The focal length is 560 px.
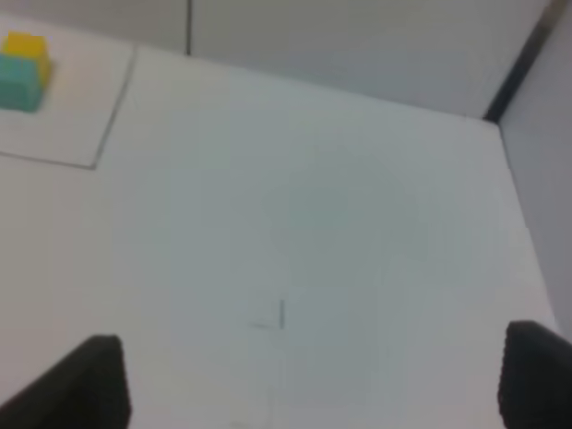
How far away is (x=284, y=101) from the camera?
709mm

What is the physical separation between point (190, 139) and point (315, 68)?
204 mm

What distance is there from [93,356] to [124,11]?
2.157 feet

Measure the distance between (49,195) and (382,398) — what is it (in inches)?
14.05

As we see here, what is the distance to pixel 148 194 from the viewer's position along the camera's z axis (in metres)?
0.566

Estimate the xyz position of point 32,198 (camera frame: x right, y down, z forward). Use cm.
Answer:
(-23.7, -1.5, 53.3)

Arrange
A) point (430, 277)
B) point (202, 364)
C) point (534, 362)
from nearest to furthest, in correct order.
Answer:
point (534, 362) < point (202, 364) < point (430, 277)

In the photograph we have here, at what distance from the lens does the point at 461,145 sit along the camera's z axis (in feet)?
2.400

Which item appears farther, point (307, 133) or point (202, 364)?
point (307, 133)

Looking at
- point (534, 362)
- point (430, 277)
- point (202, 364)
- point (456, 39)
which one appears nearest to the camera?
point (534, 362)

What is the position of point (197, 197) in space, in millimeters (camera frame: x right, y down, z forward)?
(-90, -17, 578)

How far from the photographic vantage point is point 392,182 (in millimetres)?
657

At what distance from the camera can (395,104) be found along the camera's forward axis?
29.77 inches

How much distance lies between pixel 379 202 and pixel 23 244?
0.362 metres

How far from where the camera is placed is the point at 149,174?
58.3 cm

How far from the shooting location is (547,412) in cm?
10.0

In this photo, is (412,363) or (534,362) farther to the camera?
(412,363)

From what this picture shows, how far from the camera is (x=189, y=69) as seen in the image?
0.706 m

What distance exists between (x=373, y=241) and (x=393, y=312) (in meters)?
0.085

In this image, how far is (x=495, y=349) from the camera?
21.07 inches

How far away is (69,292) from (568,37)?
579 millimetres

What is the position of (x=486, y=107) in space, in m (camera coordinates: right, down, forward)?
(0.271, -0.145, 0.763)

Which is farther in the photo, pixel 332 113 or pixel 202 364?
pixel 332 113
